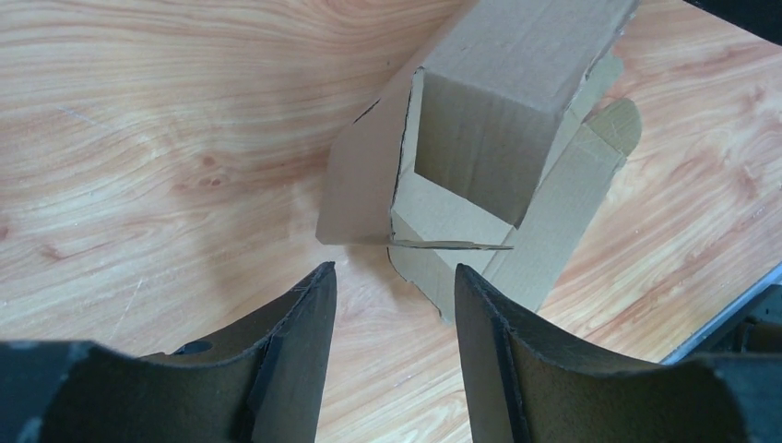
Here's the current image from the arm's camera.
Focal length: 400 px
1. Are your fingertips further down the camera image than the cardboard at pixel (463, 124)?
Yes.
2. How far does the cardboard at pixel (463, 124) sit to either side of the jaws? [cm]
2.2 cm right.
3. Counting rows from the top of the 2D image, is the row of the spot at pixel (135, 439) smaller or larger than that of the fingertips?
Larger.
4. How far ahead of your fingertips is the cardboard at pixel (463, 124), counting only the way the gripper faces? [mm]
26 mm.
